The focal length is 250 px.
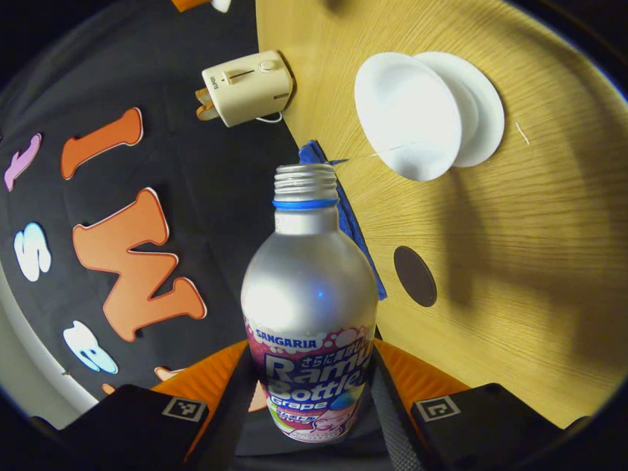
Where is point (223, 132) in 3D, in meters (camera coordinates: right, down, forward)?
(-0.235, -0.309, 0.553)

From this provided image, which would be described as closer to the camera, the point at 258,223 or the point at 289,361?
the point at 289,361

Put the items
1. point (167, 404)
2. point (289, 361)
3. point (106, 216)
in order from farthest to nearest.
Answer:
point (106, 216) → point (289, 361) → point (167, 404)

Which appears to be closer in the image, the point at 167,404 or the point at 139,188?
the point at 167,404

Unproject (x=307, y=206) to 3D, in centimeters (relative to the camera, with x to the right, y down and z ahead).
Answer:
(-0.2, -1.3, 9.3)

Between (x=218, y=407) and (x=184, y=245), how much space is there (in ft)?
1.61

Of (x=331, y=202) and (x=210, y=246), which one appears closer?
(x=331, y=202)

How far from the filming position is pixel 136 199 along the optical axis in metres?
0.47

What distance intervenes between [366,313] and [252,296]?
4.9 cm

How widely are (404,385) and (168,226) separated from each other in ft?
1.83

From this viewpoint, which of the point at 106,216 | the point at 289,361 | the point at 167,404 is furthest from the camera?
the point at 106,216

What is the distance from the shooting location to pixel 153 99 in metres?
0.44

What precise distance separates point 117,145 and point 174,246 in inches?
16.11

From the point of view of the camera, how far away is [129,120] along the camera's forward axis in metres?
0.45

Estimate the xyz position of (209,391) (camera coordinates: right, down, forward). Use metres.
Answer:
(-0.044, 0.075, 0.076)

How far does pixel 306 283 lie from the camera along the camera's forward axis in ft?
0.29

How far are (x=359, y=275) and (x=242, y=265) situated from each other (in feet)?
1.46

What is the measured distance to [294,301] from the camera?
0.09 m

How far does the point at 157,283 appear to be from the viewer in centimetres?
45.7

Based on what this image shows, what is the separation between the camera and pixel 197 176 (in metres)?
0.52

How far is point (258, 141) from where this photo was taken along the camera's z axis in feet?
1.85

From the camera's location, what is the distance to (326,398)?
0.10 m

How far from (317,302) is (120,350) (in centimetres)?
71.8
